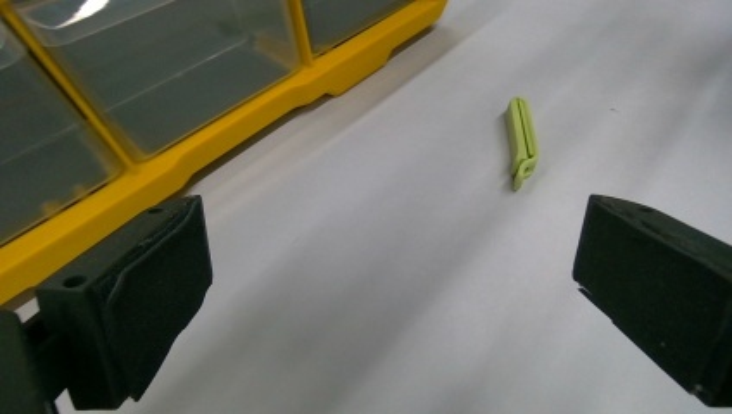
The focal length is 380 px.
<question>how much deeper in the frame is the spot at pixel 435,147 than the spot at pixel 246,299</question>
<answer>5 cm</answer>
<question>how much deeper in the frame is the spot at pixel 261,42 than the spot at pixel 69,188</question>
<answer>4 cm</answer>
<question>how much deeper in the frame is the spot at pixel 283,335 than the spot at pixel 658,307</question>
<answer>9 cm</answer>
<question>From this vantage point, how far off is the spot at pixel 644,307?</question>
<answer>7 cm</answer>
